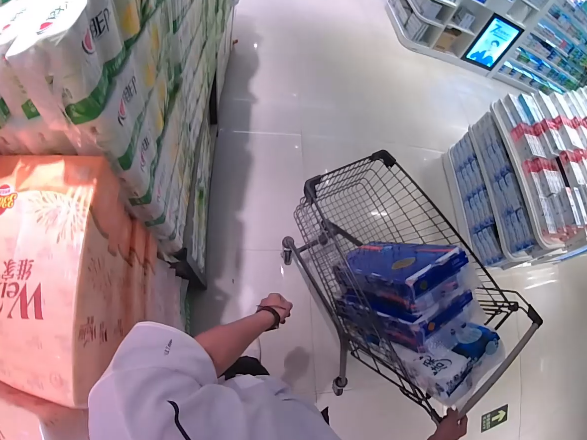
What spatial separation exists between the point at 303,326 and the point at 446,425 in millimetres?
1039

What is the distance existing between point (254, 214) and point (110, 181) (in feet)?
4.348

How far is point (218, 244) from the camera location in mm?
1607

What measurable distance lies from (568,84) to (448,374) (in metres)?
4.289

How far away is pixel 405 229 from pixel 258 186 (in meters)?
0.926

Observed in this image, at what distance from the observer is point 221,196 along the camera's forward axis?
1707mm

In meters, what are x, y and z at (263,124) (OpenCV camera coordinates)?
(-0.198, -0.607, 1.891)

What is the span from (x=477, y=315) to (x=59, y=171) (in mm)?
958

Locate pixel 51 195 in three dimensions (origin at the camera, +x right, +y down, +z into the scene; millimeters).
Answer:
(-334, -31, 324)

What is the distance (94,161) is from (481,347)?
2.760ft

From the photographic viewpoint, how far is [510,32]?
2.172 metres

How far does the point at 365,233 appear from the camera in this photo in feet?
4.296

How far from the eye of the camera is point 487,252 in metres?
1.645

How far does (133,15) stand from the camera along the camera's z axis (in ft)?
1.114

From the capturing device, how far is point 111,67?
32.0 cm

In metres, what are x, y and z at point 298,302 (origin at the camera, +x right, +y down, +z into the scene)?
(0.024, 0.436, 1.586)

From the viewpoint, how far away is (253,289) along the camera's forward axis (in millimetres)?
1566

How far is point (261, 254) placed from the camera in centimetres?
163.9
